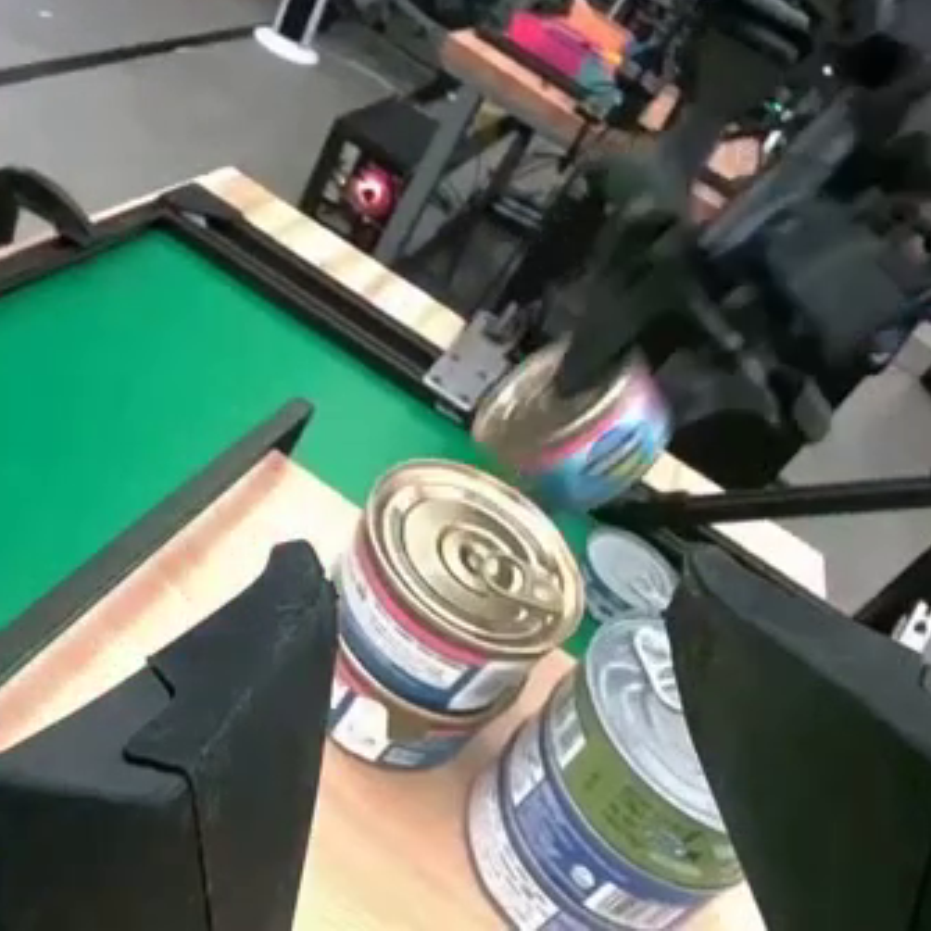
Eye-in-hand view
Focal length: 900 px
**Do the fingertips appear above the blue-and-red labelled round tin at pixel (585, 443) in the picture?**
no

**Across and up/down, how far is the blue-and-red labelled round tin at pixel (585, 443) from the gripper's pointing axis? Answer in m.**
0.067 m to the right / 0.090 m down

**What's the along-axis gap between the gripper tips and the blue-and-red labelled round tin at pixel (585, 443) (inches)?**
about 11.8 in

